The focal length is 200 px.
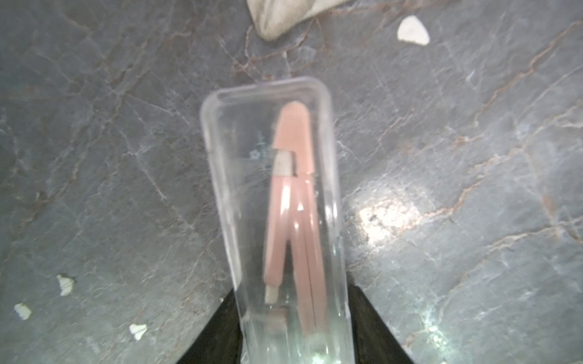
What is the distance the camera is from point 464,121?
8.0 cm

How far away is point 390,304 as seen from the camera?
0.096 metres

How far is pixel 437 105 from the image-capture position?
3.13 inches

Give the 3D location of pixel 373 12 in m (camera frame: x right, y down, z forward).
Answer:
(0.028, -0.057, 0.074)

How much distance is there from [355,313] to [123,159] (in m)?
0.112

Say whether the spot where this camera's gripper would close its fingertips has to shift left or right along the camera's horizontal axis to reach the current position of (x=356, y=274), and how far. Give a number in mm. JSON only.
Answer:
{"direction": "right", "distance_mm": 28}

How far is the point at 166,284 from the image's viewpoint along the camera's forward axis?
0.098m

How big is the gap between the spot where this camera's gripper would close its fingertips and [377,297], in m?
0.038

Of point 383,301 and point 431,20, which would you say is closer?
point 431,20

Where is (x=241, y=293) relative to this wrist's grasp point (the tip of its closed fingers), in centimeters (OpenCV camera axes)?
(-2.6, -0.1, 0.0)

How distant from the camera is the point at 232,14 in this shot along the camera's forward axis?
0.247 ft

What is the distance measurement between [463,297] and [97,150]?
0.571 ft

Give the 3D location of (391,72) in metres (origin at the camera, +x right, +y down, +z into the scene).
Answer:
(0.036, -0.038, 0.078)

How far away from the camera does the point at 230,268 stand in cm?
9.4

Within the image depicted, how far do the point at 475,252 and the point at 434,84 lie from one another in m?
0.071

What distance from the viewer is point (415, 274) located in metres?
0.093

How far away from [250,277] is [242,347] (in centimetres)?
3.6

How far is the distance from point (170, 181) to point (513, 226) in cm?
14.9

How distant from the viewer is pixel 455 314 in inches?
3.80

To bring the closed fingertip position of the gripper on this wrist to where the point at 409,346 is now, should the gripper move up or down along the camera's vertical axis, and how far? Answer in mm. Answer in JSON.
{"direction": "down", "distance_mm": 27}

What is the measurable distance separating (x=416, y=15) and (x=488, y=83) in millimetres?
37

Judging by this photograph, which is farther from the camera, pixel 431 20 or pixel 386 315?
pixel 386 315

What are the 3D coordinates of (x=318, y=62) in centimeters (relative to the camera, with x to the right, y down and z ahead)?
(0.9, -4.2, 7.8)

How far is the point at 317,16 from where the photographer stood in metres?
0.075
